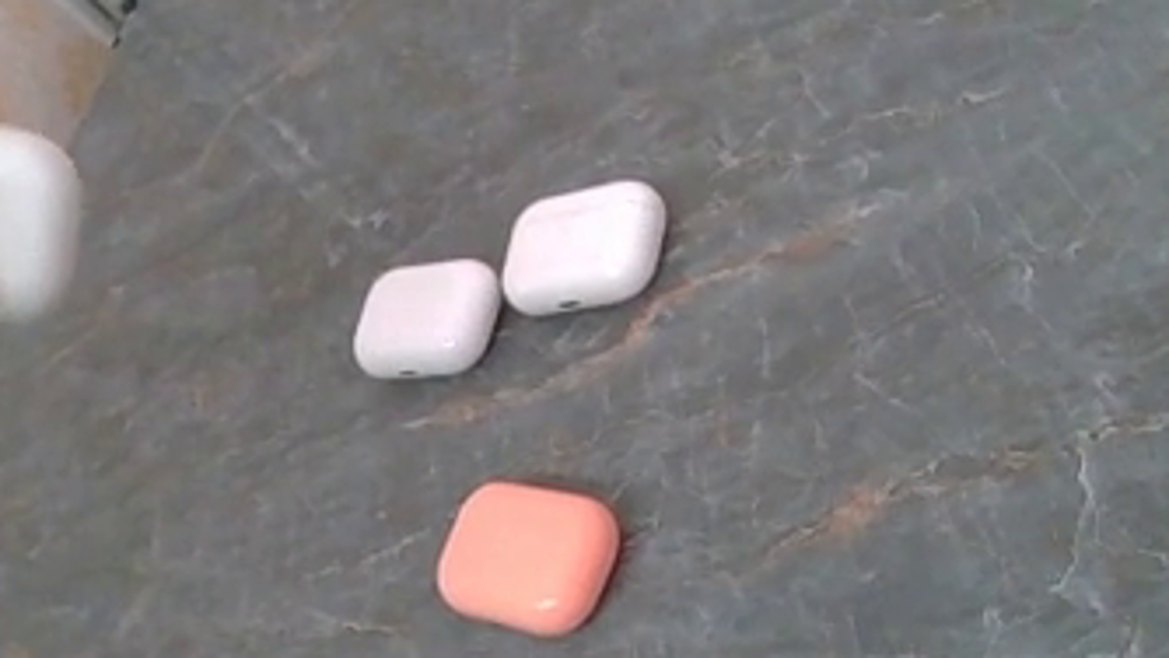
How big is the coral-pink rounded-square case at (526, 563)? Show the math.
Physical span: about 4.5 cm
Edges: (511, 629), (546, 486)
Span in pixels = sqrt((546 - 511)^2 + (629 - 486)^2) = 147 px
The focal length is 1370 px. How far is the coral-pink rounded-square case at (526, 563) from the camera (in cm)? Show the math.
Distance = focal length * physical span / span in pixels = 1370 * 4.5 / 147 = 41.9 cm
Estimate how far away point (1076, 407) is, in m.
0.353
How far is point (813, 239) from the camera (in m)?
0.431
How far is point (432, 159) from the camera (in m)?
0.571
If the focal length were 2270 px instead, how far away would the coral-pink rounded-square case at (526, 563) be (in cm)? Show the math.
Distance = focal length * physical span / span in pixels = 2270 * 4.5 / 147 = 69.5 cm
